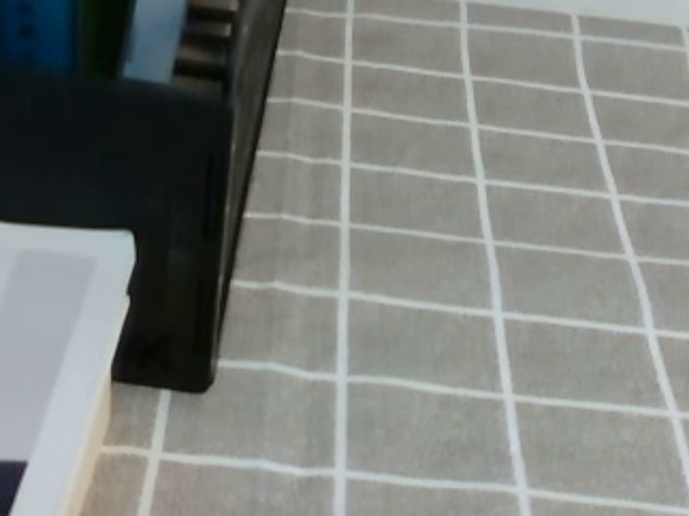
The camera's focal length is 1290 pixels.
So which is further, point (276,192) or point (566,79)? point (566,79)
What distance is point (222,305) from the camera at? 0.377 metres
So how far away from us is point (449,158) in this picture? 0.481 metres
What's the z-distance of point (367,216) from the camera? 0.442 metres
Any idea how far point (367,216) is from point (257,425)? 0.114 metres
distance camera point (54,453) 0.271 metres
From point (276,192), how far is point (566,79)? 0.159 metres
